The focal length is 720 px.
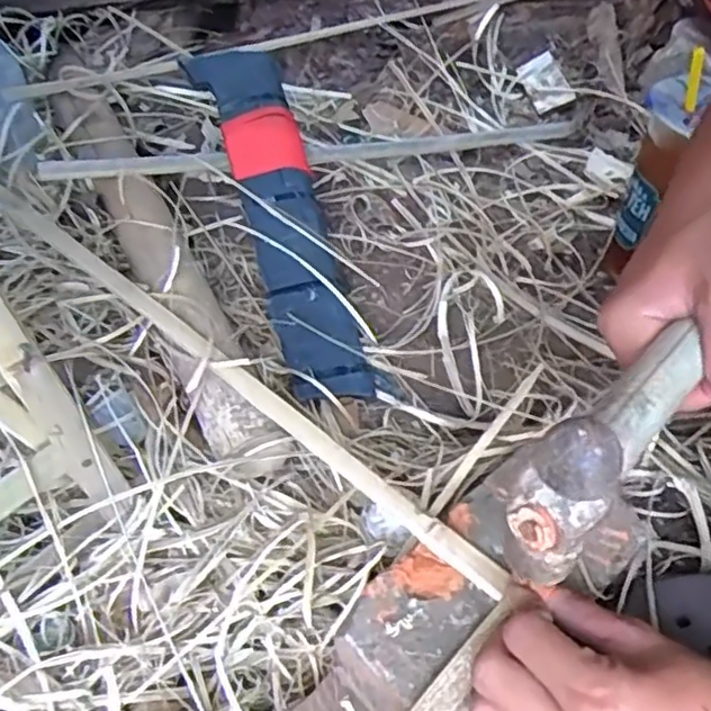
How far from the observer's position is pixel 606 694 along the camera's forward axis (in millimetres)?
266

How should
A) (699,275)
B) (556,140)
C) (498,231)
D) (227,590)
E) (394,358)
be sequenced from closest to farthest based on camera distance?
(699,275)
(227,590)
(394,358)
(498,231)
(556,140)

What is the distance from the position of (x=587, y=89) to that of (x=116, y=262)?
489 millimetres

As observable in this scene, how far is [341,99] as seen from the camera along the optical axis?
28.48 inches

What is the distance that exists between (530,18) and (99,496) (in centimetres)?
67.7

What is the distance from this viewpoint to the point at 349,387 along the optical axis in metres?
0.494

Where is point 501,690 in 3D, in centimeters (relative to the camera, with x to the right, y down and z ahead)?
(5.9, 13.5, 29.1)

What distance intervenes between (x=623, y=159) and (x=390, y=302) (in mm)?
286

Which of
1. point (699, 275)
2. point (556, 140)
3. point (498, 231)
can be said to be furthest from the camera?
point (556, 140)

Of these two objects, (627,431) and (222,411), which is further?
(222,411)

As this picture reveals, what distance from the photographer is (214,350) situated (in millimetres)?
423

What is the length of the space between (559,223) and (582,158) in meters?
0.104

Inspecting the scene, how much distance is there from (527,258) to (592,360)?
0.109 m

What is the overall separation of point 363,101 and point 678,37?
0.322m

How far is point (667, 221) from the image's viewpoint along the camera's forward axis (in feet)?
1.067

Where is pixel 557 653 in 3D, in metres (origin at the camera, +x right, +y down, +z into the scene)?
(0.079, 0.117, 0.282)

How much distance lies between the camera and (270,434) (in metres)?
0.406

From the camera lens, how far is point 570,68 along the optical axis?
2.418 ft

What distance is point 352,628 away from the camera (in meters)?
0.340

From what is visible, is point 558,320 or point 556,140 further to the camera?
point 556,140

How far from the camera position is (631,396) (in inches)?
11.15

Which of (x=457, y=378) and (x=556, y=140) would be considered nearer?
(x=457, y=378)

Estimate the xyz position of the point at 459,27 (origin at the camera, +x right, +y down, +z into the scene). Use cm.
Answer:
(11.0, -34.6, 75.9)
